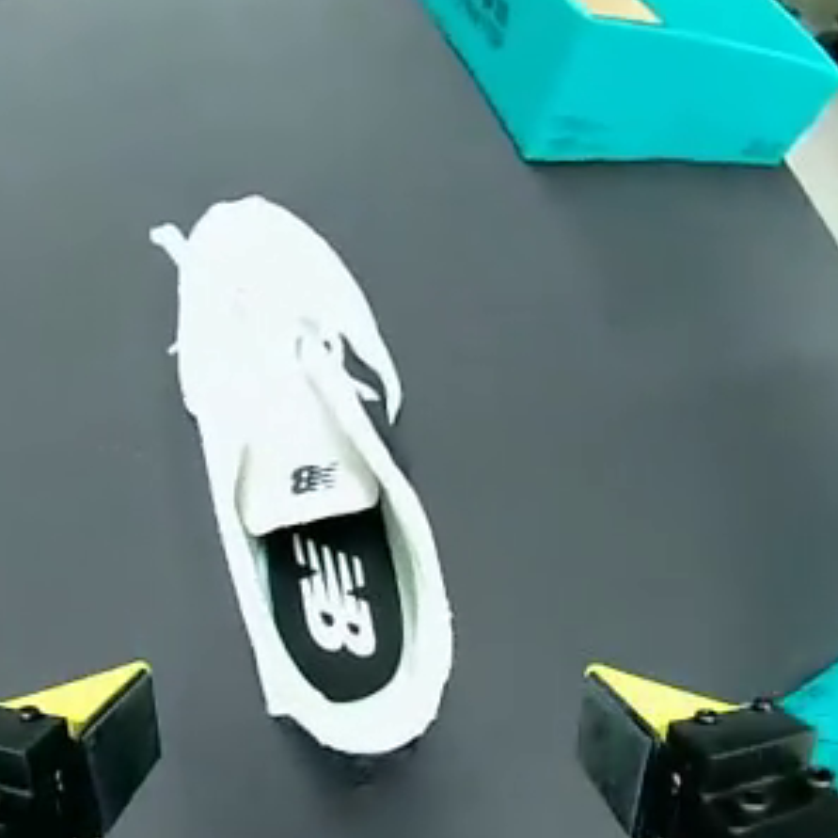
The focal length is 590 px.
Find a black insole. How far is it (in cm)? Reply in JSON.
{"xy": [337, 596], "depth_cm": 26.3}
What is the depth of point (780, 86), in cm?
31.8
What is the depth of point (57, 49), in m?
0.41
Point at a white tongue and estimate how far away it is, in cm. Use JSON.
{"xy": [306, 472], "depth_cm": 23.3}
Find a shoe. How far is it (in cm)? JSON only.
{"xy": [286, 371], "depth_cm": 24.7}
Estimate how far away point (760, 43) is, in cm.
37.2
